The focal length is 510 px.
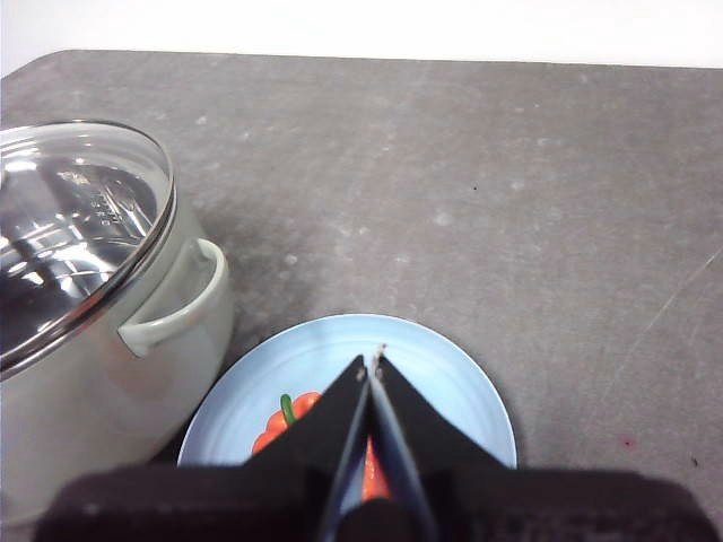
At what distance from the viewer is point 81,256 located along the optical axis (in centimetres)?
40.5

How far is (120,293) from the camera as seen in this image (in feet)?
0.846

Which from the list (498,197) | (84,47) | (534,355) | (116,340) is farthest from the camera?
(84,47)

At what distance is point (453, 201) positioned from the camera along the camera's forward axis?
49.0 centimetres

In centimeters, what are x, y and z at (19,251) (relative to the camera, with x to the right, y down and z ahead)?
(-26.4, -1.4, 38.5)

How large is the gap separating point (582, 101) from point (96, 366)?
0.565m

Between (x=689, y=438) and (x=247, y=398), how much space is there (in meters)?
0.281

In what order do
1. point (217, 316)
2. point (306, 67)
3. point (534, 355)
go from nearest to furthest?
point (217, 316)
point (534, 355)
point (306, 67)

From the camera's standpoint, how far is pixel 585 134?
0.543 metres

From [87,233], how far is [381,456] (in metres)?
0.371

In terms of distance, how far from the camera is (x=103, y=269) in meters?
0.412

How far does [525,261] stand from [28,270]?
1.293 ft

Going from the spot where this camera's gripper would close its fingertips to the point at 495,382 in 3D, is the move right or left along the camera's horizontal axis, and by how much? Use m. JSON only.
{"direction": "right", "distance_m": 0.086}

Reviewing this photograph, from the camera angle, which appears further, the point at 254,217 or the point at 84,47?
the point at 84,47

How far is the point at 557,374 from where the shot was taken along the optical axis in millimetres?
349

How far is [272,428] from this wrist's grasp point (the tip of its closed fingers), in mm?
171

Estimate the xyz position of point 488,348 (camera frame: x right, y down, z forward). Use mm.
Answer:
(86, 57, 370)

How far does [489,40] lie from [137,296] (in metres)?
0.596

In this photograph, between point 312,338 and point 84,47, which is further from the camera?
point 84,47

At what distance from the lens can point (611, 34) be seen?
2.077 feet

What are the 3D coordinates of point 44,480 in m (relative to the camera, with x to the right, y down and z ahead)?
(-0.172, 0.112, 0.269)

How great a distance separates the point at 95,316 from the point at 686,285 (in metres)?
0.400

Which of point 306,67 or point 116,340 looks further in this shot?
point 306,67

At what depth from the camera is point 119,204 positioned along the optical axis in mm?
381

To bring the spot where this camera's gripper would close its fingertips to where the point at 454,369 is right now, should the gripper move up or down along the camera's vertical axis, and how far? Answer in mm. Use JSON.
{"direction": "down", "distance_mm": 42}

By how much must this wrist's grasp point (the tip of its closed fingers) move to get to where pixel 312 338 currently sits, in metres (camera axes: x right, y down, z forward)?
(-0.043, 0.024, 0.239)

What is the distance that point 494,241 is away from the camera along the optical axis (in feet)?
1.464
